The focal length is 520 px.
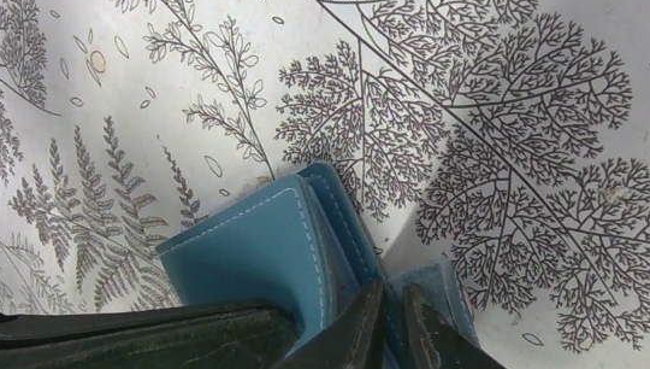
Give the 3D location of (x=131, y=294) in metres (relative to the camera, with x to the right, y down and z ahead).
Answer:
(-0.079, 0.046, 0.224)

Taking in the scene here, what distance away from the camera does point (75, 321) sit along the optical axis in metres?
0.15

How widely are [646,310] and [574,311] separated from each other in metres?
0.02

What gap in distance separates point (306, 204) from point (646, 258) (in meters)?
0.09

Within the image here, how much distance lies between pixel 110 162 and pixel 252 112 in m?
0.07

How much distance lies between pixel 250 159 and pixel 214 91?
0.02 metres

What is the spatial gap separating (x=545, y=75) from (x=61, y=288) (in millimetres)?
229

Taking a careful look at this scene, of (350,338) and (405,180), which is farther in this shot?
(405,180)

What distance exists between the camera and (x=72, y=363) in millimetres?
131

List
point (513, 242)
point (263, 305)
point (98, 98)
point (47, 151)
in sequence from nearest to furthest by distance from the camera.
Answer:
1. point (513, 242)
2. point (263, 305)
3. point (98, 98)
4. point (47, 151)

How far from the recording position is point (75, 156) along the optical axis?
8.63 inches

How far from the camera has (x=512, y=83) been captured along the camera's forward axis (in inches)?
4.74

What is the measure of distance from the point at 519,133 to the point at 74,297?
212mm

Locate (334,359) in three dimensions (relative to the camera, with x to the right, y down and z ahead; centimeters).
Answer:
(0.2, 3.0, 8.7)

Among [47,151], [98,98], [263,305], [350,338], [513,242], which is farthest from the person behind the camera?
[47,151]

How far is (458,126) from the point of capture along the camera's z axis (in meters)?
0.13

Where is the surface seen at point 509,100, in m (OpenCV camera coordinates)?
(0.044, -0.020, 0.121)

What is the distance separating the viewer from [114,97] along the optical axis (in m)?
0.20

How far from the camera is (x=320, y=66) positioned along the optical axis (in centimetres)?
14.8

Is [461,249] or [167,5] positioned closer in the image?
[461,249]

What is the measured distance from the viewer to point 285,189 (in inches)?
5.77

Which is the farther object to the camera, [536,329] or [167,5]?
[167,5]

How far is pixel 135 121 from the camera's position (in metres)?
0.20
